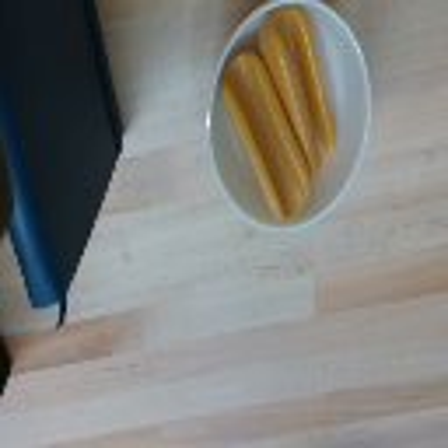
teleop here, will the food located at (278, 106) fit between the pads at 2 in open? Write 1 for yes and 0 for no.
0
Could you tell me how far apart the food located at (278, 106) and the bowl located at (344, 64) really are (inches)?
2.2 in
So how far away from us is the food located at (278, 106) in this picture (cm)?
29.7 cm
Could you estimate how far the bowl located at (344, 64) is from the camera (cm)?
30.8 cm
